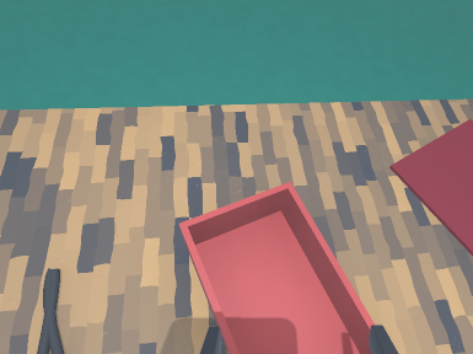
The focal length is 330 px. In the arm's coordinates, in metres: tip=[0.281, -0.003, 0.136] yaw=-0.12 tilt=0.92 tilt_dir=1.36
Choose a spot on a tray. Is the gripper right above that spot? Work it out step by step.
Tray: pixel (283, 314)
Spot straight below the gripper: (279, 344)
Error right in the picture ≈ 0.002 m
Error up in the picture ≈ 0.016 m
Picture right, in the arm's axes = (cos(yaw), sin(yaw)) = (cos(-0.12), sin(-0.12)) = (0.993, -0.120)
Picture up, in the arm's axes = (-sin(yaw), cos(yaw)) = (0.120, 0.993)
Move = error right × picture right + error up × picture up = 0.002 × (0.993, -0.120) + 0.016 × (0.120, 0.993) = (0.004, 0.016) m
Goal = tip + move = (0.281, -0.003) + (0.004, 0.016) = (0.285, 0.013) m
Distance to move = √(0.004² + 0.016²) = 0.016 m
Lined up (within 0.02 m)? 0.016 < 0.02, so yes
